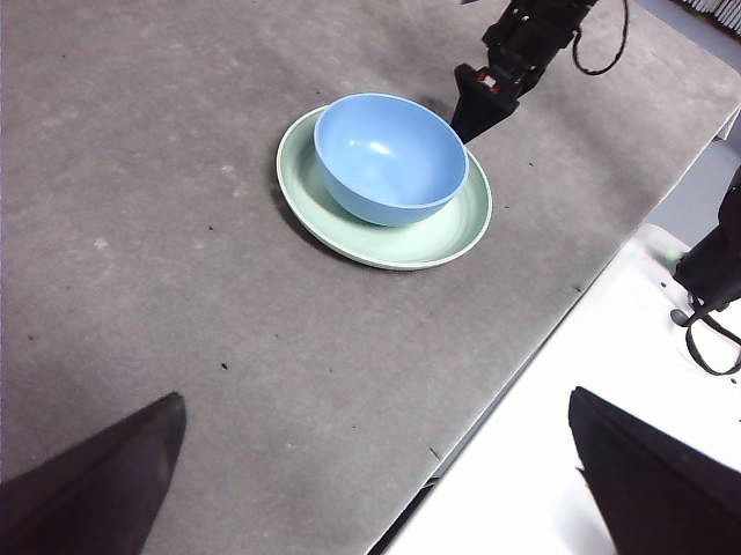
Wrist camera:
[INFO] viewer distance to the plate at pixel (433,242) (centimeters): 47.2
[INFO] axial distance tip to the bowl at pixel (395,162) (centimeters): 41.6
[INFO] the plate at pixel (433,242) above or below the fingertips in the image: above
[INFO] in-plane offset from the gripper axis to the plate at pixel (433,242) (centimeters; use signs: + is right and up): [+4.8, -6.4]
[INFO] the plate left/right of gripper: right
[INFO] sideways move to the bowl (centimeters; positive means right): +1.5
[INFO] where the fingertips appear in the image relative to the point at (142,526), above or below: above
